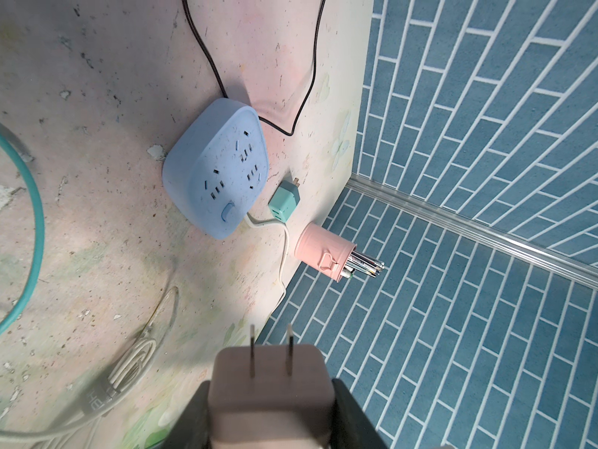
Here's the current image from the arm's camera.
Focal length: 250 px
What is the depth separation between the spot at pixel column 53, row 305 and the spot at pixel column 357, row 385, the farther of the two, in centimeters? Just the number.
47.0
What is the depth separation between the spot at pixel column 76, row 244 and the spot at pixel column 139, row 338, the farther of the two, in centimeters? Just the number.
8.4
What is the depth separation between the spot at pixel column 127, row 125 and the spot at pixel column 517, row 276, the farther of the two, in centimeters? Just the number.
52.6
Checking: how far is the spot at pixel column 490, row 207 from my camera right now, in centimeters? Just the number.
65.3
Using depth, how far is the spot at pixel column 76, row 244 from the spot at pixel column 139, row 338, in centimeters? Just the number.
12.9
